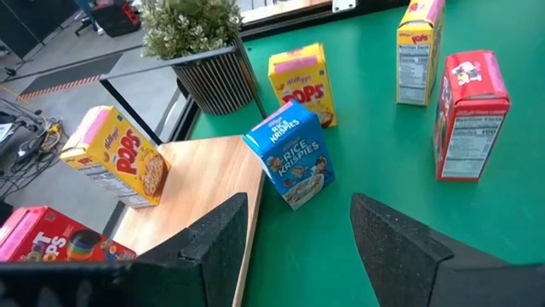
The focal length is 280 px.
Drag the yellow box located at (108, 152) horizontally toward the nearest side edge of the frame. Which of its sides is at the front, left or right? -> left
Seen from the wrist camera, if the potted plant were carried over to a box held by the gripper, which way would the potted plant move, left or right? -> right
